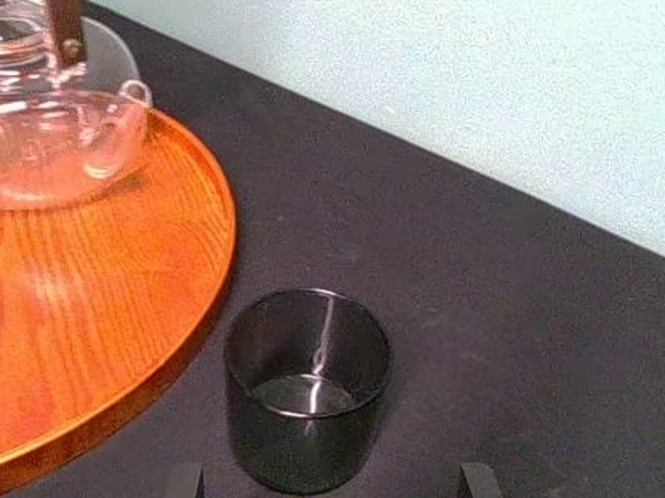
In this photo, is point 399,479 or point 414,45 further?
point 414,45

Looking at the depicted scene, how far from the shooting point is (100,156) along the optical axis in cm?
35.1

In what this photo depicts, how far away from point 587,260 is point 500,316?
8.1cm

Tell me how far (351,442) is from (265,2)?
37.9cm

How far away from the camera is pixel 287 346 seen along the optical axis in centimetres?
28.4

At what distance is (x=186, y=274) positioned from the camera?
0.342 meters

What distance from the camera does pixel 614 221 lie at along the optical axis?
1.366ft

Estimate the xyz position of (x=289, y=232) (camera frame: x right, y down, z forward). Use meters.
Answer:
(-0.026, -0.009, 0.383)

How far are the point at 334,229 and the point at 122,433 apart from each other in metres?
0.178

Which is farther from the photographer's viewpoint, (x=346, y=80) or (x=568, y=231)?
(x=346, y=80)

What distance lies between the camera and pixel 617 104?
1.249ft

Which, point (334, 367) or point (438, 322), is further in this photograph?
point (438, 322)

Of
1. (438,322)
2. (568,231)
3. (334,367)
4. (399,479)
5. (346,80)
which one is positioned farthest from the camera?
(346,80)

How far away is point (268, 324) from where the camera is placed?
0.875 feet

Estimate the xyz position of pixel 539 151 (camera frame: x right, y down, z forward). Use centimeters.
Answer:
(13.5, -6.4, 42.4)

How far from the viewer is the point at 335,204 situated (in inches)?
16.08

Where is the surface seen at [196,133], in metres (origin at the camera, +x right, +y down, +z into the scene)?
(-0.099, -0.083, 0.460)

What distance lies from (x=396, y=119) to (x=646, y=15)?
0.179 metres

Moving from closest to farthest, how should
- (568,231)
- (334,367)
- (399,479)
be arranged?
1. (399,479)
2. (334,367)
3. (568,231)

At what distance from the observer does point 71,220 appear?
0.369 m

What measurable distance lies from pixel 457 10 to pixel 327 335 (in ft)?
0.798

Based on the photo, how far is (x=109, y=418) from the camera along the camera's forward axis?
10.21 inches

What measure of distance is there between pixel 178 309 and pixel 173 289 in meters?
0.016
